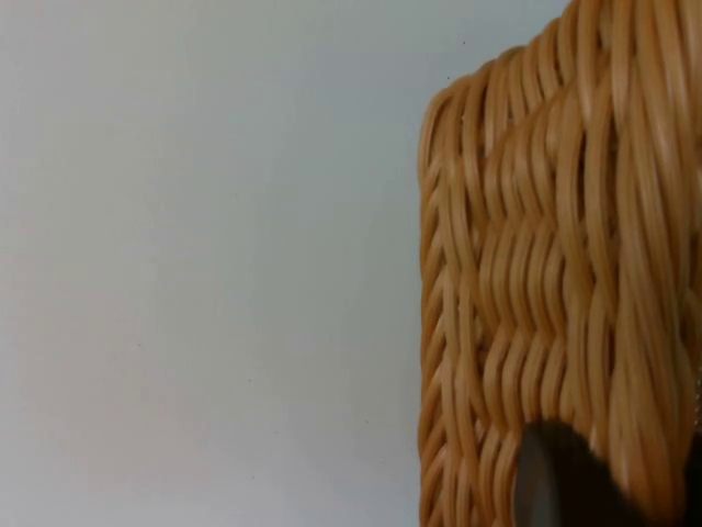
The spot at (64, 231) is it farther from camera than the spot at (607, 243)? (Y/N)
Y
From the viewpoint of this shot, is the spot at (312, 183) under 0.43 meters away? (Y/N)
Y
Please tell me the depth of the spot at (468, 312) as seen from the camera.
0.13 meters
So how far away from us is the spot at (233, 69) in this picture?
0.26 meters
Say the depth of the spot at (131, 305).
0.23 meters
